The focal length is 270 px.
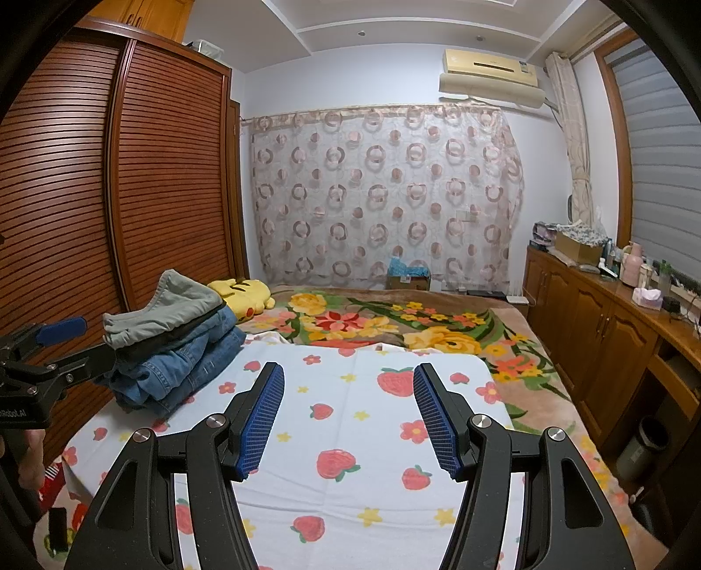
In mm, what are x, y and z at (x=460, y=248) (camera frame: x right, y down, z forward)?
(873, -402, 1981)

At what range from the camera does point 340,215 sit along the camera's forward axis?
2.110 metres

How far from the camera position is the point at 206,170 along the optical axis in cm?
106.6

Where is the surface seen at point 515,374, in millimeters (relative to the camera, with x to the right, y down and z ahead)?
(580, 255, 792)

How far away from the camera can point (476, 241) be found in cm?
192.2

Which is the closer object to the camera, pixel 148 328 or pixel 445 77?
pixel 148 328

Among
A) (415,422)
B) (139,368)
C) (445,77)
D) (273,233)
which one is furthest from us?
(273,233)

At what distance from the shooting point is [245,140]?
6.552 feet

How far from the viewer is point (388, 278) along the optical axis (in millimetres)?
2082

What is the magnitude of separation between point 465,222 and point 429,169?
493 millimetres

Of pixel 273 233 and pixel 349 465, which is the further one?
pixel 273 233

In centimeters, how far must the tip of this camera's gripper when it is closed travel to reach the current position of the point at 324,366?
38.5

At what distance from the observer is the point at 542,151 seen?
1.540 metres

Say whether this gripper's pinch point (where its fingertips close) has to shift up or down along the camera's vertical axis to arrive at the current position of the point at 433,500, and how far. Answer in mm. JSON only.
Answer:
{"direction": "down", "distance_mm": 191}

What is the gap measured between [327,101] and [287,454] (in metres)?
2.336

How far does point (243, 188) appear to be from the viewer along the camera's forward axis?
213.6 centimetres

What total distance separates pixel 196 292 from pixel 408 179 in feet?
6.162

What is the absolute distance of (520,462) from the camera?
6.1 cm

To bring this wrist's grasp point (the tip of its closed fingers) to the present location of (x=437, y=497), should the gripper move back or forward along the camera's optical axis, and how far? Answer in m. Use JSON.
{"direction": "forward", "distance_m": 0.111}

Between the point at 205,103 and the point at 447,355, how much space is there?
56.33 inches

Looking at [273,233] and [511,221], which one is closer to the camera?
[511,221]

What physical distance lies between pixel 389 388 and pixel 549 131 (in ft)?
7.969

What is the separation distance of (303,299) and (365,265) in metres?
0.887

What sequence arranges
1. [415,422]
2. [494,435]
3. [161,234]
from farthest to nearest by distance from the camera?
1. [161,234]
2. [415,422]
3. [494,435]

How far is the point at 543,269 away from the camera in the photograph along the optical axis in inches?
62.01

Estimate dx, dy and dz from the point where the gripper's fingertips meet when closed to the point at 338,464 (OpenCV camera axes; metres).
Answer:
(-0.013, 0.167, 0.167)

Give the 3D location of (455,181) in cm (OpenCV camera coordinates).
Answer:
(81.2, -89.9, 181.9)
